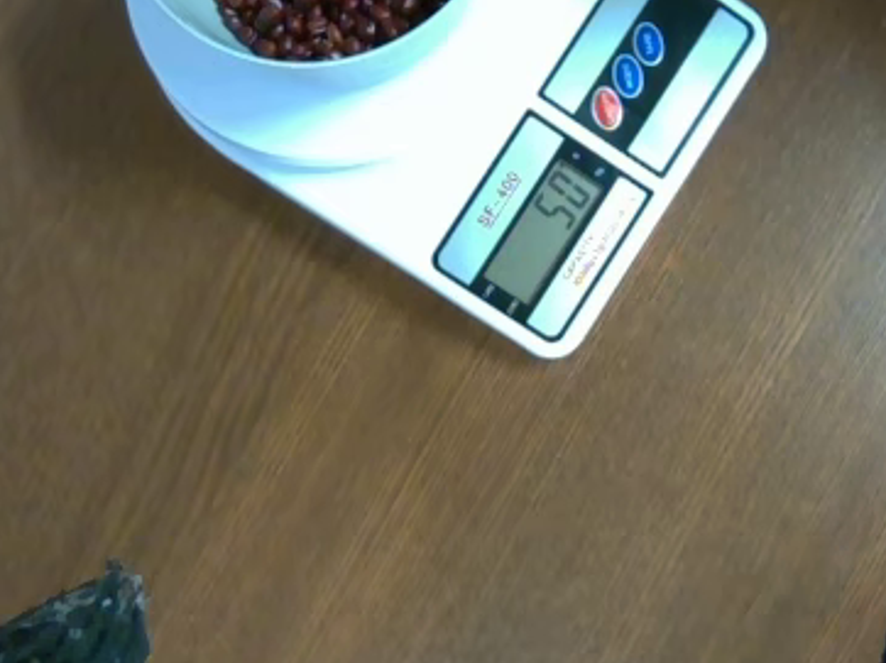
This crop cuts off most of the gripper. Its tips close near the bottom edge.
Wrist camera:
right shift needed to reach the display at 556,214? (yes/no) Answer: Yes.
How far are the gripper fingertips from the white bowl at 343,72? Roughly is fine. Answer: 20 cm.
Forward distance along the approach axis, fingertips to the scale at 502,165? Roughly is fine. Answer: Something like 22 cm.
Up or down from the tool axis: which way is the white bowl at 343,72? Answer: The gripper should go up.
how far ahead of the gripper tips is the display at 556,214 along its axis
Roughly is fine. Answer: 21 cm or so.
